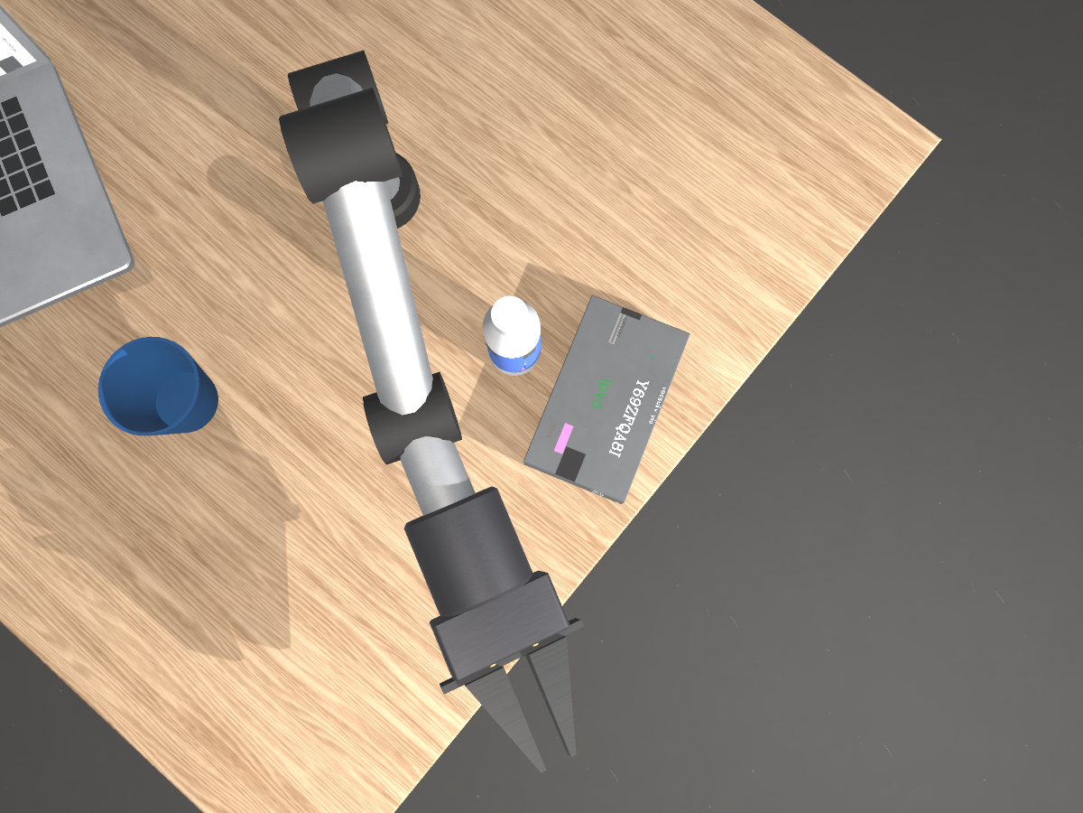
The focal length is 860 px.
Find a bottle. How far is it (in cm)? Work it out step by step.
Position in the image: (513, 335)
Edges: (484, 336), (540, 336)
Size in the image = 540 − 484 = 56 px
Real size ≈ 4.7 cm
Distance from the camera = focal length × real size ÷ size in the image = 860 × 4.7 ÷ 56 = 72.2 cm
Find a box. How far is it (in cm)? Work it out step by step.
Position in the image: (606, 399)
Edges: (572, 484), (640, 314)
Size in the image = √((640 − 572)² + (484 − 314)²) = 183 px
Real size ≈ 16.6 cm
Distance from the camera = focal length × real size ÷ size in the image = 860 × 16.6 ÷ 183 = 78.0 cm
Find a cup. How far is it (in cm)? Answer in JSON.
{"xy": [156, 389], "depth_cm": 80.1}
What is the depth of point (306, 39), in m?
0.865
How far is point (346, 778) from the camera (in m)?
0.752
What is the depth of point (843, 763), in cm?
139.6
